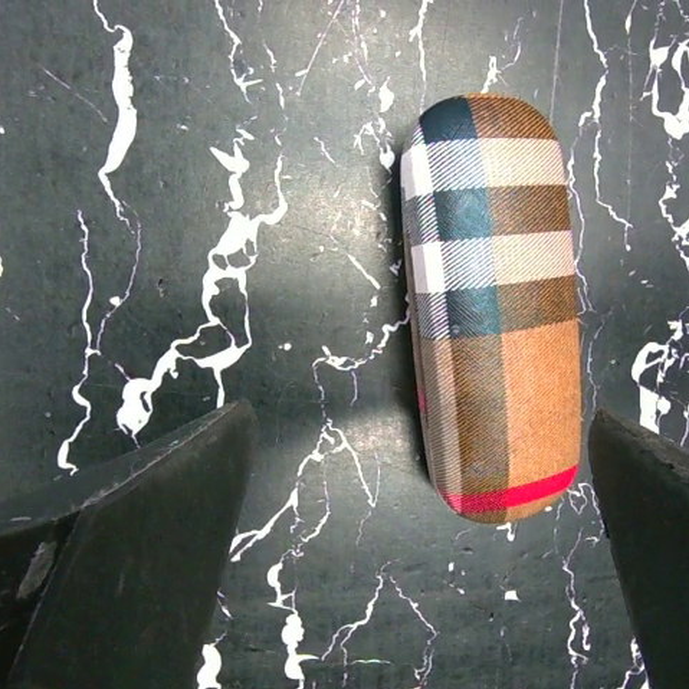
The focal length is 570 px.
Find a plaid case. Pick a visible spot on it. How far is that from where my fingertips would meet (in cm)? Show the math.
Where the fingertips would meet: pixel (418, 421), depth ≈ 14.9 cm
Plaid case: pixel (488, 238), depth ≈ 19.1 cm
Ahead = object depth - fingertip depth = 19.1 - 14.9 = 4.2 cm
Right of the fingertips ≈ 2.3 cm
Down from the fingertips ≈ -5.6 cm
Straight-line distance = sqrt(ahead^2 + right^2 + down^2) = sqrt(4.2^2 + 2.3^2 + (-5.6)^2) = 7.4 cm
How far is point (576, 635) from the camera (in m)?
0.27
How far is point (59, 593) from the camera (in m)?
0.07
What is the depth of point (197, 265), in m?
0.20
